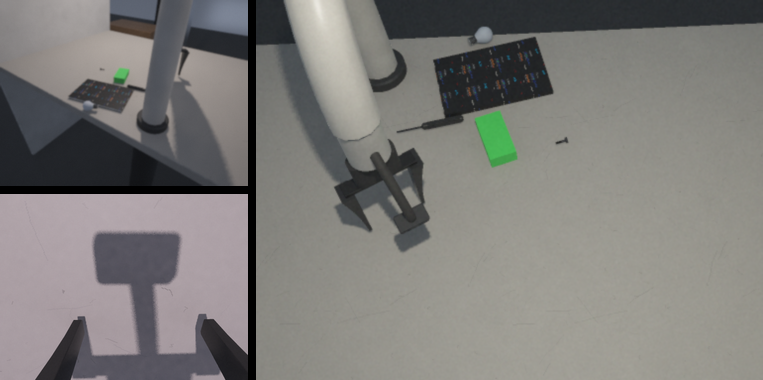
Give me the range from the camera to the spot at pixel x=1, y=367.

13.2 cm

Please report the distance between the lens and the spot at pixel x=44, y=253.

8.8 cm

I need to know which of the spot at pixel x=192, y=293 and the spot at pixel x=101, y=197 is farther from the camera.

the spot at pixel x=192, y=293

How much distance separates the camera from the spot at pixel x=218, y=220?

8.2 cm

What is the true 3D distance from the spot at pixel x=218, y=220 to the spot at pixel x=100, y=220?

6.5 cm

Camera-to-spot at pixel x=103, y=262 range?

9.1 cm

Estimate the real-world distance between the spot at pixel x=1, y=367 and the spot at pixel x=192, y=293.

17.4 cm

